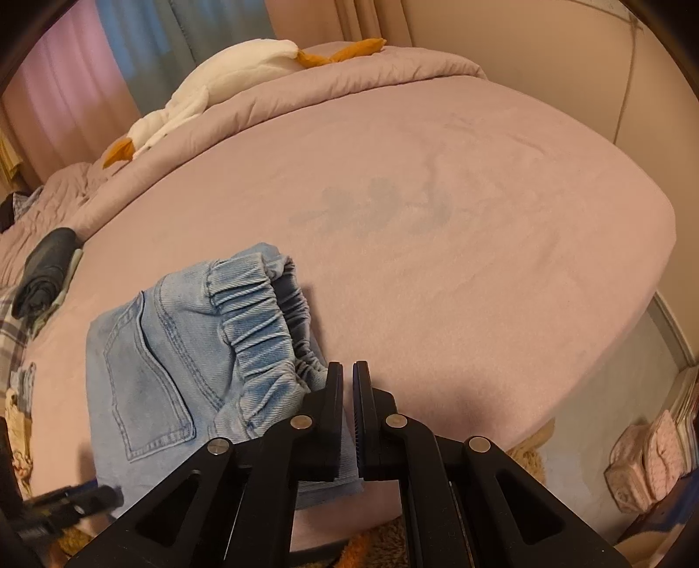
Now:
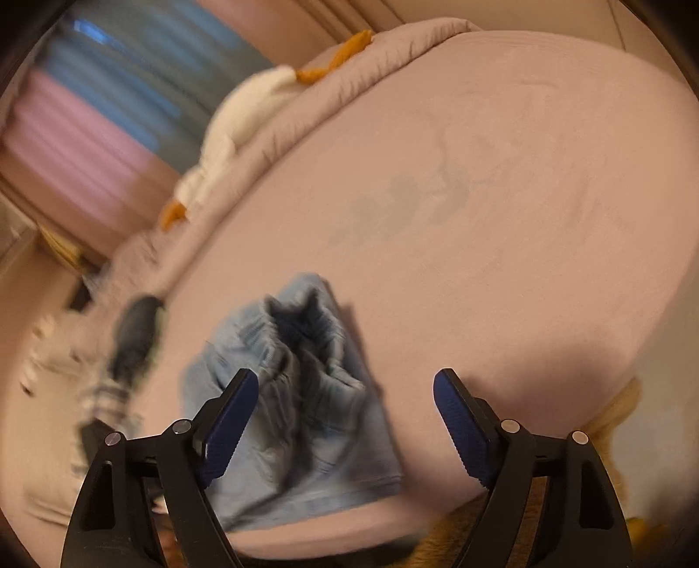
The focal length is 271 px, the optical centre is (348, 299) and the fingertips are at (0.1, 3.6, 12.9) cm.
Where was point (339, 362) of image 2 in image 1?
[309, 346]
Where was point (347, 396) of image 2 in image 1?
[318, 383]
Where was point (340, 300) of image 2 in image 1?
[299, 282]
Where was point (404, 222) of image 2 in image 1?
[381, 223]
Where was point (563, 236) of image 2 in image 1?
[530, 277]
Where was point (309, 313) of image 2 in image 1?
[277, 286]
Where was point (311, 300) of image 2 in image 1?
[283, 273]
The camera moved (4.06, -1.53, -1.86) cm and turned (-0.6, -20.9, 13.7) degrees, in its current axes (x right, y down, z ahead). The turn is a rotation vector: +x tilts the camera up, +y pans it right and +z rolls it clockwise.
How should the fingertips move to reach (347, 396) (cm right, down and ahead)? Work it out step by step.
In image 1: (318, 383)
Lens distortion: small
Without the rotation = (318, 383) rotated by (0.6, 20.9, -13.7) degrees = (439, 376)
Shift in x = 439 - 347 = 92 px
Pixels from centre = 439 - 348 = 91 px
Depth = (focal length · move right - pixels from centre · move ahead) / shift = (271 · 4.06 - 91 · (-1.86)) / 92 = (1100.26 - (-169.26)) / 92 = 1269.52 / 92 = 13.8 cm
Right of the camera ≈ -0.1 cm
Down from the camera ≈ 5.1 cm
From the fingertips = (right, down, depth) - fingertips = (-0.1, 5.1, 13.8) - (0.1, 3.6, 12.9) = (-0.2, 1.5, 0.9) cm
Is that point where the fingertips would close? maybe
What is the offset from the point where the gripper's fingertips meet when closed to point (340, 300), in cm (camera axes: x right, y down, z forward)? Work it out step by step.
In image 1: (299, 282)
Lens distortion: small
Without the rotation = (299, 282) rotated by (0.6, 20.9, -13.7) degrees = (395, 279)
Shift in x = 395 - 340 = 55 px
Pixels from centre = 395 - 348 = 47 px
Depth = (focal length · move right - pixels from centre · move ahead) / shift = (271 · 4.06 - 47 · (-1.86)) / 55 = (1100.26 - (-87.42)) / 55 = 1187.68 / 55 = 21.6 cm
Right of the camera = (x - centre x) · depth / focal length = (340 - 348) · 21.6 / 271 = -0.6 cm
Down from the camera = (y - centre y) · depth / focal length = (300 - 299) · 21.6 / 271 = 0.1 cm
From the fingertips = (right, down, depth) - fingertips = (-0.6, 0.1, 21.6) - (0.1, 3.6, 12.9) = (-0.7, -3.5, 8.7) cm
Is that point where the fingertips would close? no
